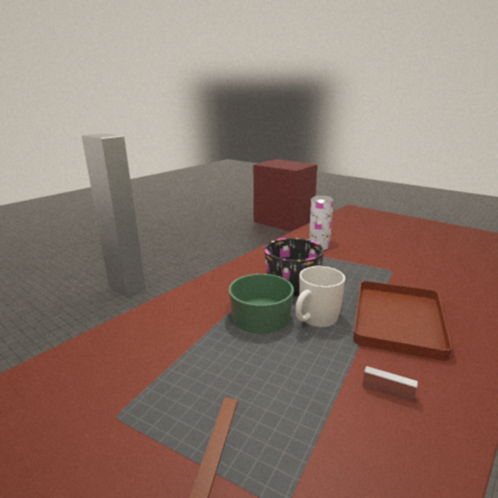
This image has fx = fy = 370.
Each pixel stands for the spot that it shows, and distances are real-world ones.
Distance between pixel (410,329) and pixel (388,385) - 16.9 cm
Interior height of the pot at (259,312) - 5.0 cm
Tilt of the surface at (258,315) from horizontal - 86 deg
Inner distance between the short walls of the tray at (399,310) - 19.0 cm
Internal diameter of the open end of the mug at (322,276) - 7.3 cm
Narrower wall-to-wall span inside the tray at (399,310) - 14.1 cm
